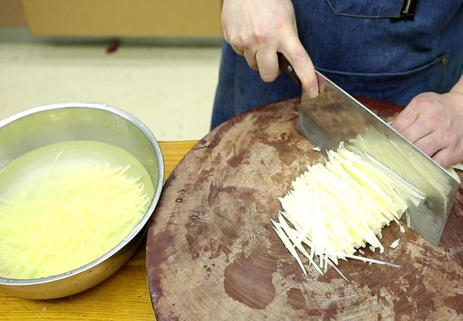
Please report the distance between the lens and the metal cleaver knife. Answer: Depth: 853 millimeters.
